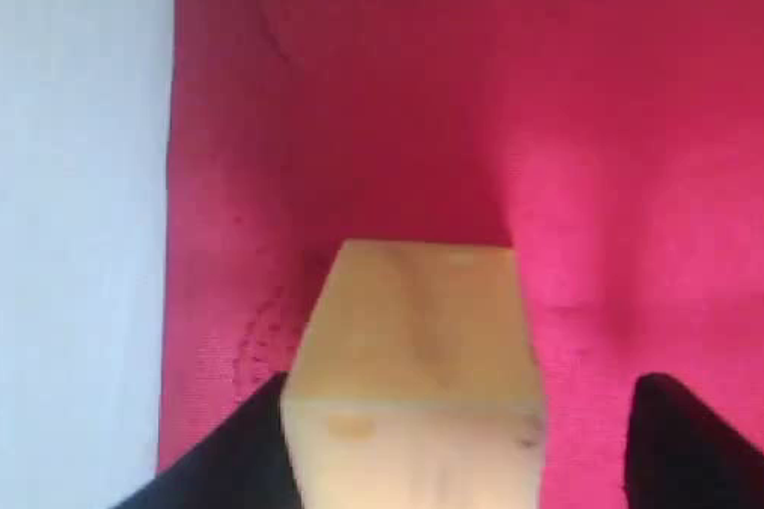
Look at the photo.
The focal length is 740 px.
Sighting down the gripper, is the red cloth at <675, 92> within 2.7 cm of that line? no
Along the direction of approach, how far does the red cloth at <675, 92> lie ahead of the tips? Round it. 4 cm
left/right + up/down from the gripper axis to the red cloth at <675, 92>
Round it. right by 4 cm, up by 5 cm
